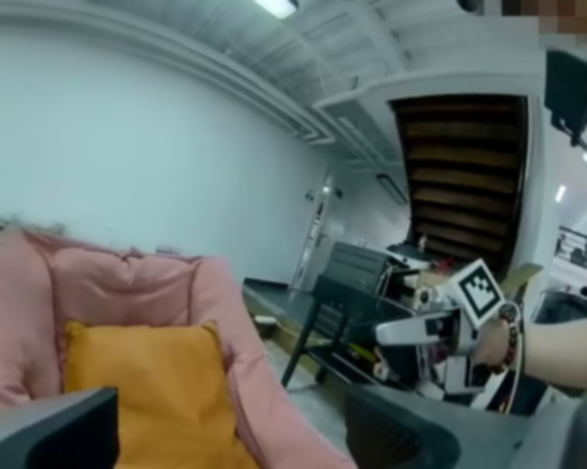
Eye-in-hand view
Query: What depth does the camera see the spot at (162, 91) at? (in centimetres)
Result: 191 cm
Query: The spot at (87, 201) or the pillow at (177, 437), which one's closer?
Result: The pillow at (177, 437)
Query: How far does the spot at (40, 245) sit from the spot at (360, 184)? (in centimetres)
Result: 465 cm
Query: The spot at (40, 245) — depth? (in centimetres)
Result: 29 cm
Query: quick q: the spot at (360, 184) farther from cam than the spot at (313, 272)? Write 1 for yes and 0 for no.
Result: 1
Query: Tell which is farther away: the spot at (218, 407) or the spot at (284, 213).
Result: The spot at (284, 213)
